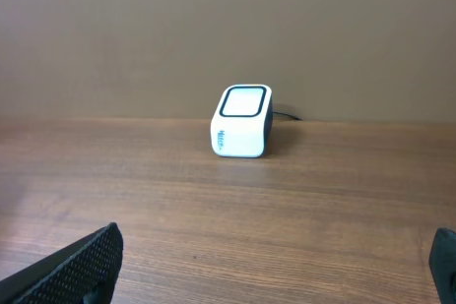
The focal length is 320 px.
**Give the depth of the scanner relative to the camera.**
0.512 m

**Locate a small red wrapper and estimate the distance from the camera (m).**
I don't see any small red wrapper in this image.

